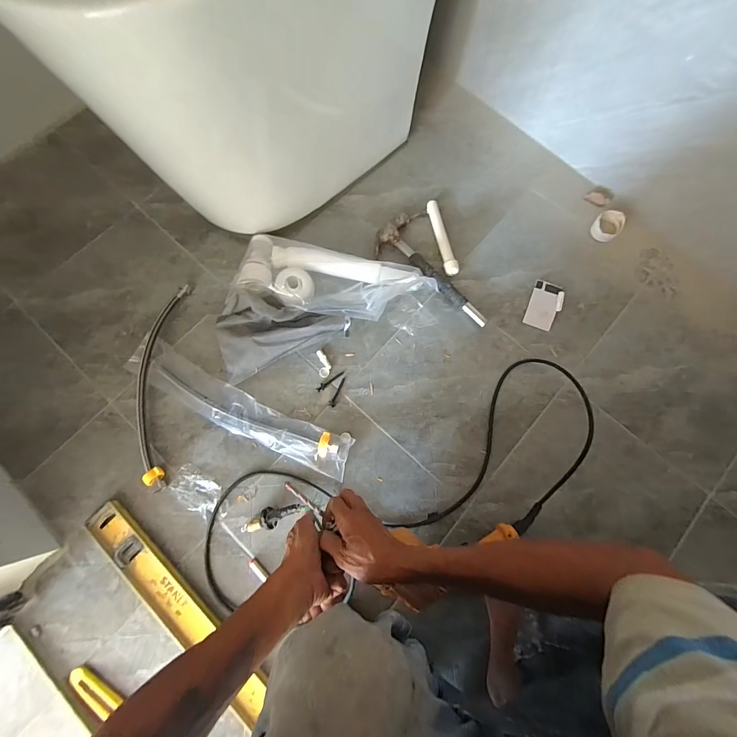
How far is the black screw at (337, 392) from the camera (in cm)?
61.4
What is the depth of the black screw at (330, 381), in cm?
61.5
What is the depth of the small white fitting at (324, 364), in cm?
62.5
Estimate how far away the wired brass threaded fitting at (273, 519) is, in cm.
53.3
